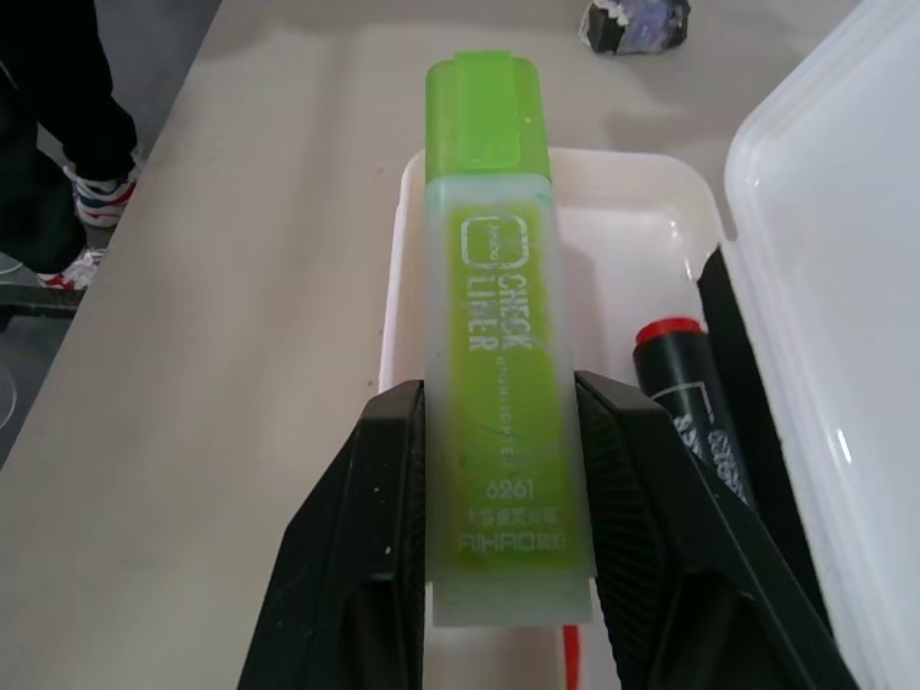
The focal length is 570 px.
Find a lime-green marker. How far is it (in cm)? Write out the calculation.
Position in the image: (492, 289)
Edge pixels: (428, 339), (566, 337)
Apparent size = √((566 - 428)² + (339 - 337)²) = 138 px
Actual size ≈ 2.3 cm
Distance = focal length × actual size / apparent size = 570 × 2.3 / 138 = 9.5 cm
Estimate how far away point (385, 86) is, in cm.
21.1
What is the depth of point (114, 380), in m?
0.148
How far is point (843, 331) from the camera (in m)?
0.126
